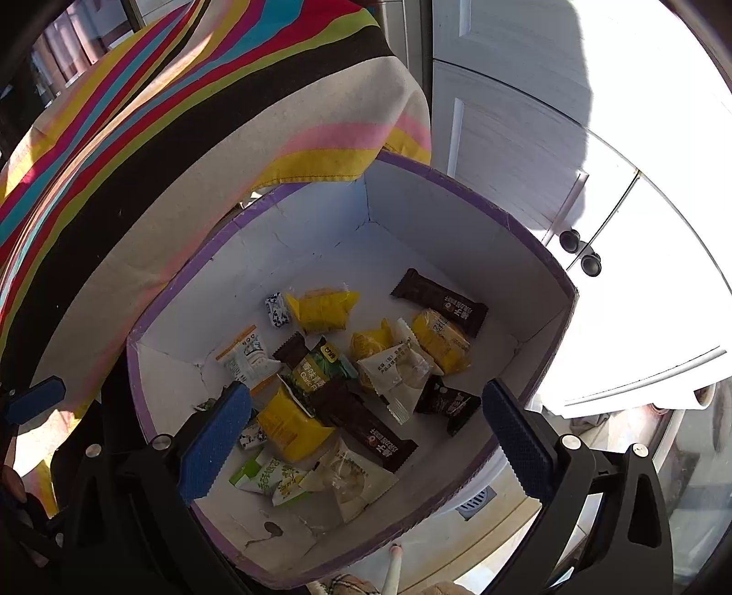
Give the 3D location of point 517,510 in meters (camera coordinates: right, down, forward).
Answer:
(0.407, 0.558, 0.531)

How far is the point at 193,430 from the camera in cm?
7.5

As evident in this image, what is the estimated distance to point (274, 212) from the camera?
0.809 feet

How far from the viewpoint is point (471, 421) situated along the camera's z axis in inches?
8.35

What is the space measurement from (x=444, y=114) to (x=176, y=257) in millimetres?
351

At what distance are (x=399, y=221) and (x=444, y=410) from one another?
20.3 centimetres

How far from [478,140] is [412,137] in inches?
4.30

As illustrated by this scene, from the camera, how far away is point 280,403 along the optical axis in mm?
231

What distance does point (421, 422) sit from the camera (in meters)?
0.242

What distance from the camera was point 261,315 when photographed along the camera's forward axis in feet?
0.997

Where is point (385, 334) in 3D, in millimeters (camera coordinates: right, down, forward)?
(16, 27, 256)

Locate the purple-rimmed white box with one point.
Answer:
(462,183)

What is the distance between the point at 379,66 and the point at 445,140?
225 mm

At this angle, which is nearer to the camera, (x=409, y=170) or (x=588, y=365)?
(x=409, y=170)

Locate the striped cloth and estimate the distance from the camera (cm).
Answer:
(229, 115), 12.2 cm

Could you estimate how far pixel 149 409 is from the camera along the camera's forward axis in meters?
0.171

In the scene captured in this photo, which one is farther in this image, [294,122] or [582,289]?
[582,289]

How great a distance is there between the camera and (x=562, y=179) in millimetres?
230

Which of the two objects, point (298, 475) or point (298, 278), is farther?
point (298, 278)
